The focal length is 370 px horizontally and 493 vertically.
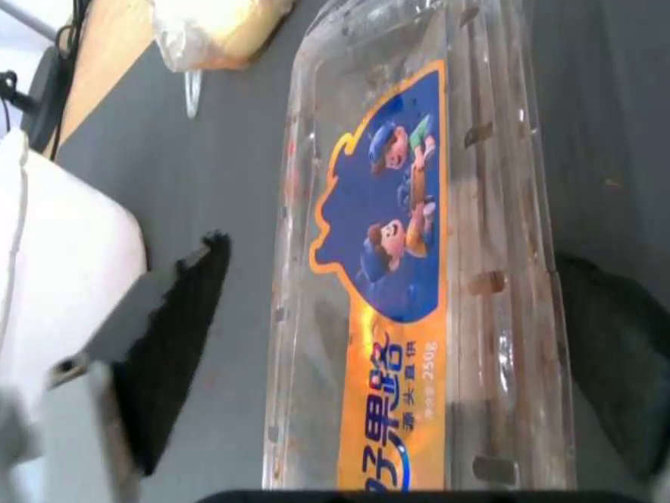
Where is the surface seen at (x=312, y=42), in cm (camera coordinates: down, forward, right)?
(-7.1, 16.7, -1.0)

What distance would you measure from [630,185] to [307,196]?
0.11 meters

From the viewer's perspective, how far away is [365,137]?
0.13 m

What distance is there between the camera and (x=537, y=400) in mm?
83

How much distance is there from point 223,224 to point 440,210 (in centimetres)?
17.2

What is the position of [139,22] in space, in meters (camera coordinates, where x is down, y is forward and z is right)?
(-0.211, 0.454, -0.240)

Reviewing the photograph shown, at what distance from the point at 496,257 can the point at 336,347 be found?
53 mm

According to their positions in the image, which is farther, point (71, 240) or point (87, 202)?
point (87, 202)

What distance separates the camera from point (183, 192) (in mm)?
285

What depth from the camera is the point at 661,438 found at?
0.238 feet

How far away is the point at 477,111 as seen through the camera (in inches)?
4.23

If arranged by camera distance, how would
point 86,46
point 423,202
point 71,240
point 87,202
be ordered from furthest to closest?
point 86,46 > point 87,202 > point 71,240 > point 423,202

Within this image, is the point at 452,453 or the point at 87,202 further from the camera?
the point at 87,202

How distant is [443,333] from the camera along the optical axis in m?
0.10

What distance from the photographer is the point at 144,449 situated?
76 mm

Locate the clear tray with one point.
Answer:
(421, 241)

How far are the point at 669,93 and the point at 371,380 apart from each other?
4.47 inches

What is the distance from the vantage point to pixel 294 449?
121 millimetres
